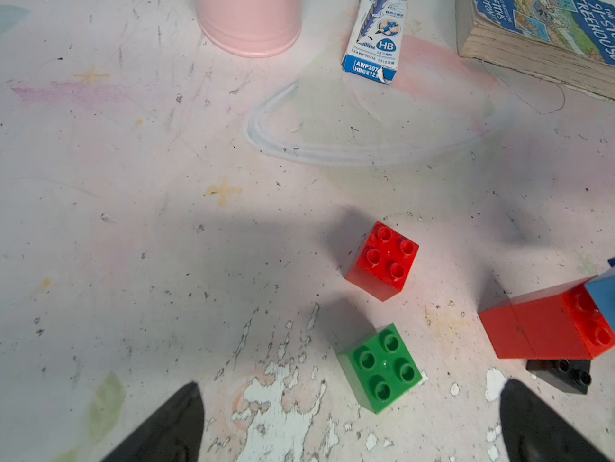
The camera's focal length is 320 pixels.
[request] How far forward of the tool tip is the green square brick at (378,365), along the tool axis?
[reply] 0.057 meters
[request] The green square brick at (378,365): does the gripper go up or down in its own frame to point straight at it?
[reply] down
